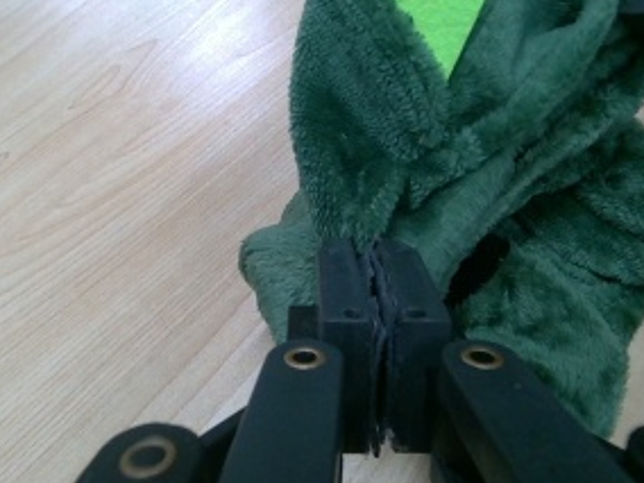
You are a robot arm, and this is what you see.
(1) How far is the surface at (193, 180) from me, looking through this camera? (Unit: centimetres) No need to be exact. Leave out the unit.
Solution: 22
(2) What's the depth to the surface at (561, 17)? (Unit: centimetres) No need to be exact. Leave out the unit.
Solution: 12
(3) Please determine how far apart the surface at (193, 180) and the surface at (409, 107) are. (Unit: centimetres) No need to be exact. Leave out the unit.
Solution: 14
